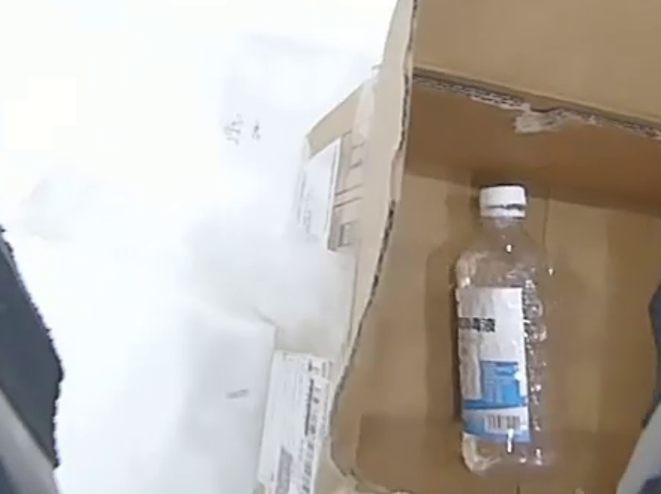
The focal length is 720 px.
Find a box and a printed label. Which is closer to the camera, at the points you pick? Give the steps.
Box: at (621, 32), depth ≈ 33.3 cm
Printed label: at (487, 312), depth ≈ 44.2 cm
Compare the depths: 33.3 < 44.2
Answer: box
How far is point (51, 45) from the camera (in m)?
0.45
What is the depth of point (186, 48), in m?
0.47
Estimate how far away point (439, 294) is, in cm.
48.6
